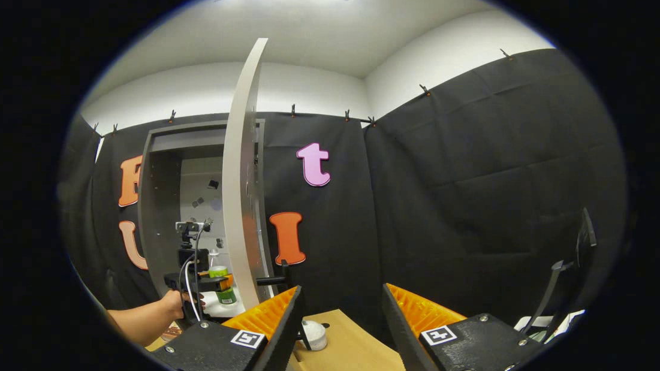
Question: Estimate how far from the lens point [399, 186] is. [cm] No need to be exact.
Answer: 101 cm

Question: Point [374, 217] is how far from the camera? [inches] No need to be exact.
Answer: 43 in

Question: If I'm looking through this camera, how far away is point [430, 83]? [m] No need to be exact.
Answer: 1.15 m

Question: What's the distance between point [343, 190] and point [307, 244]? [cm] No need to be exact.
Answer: 39 cm

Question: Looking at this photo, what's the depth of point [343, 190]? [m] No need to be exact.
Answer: 1.07 m

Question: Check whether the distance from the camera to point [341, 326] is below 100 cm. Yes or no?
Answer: yes

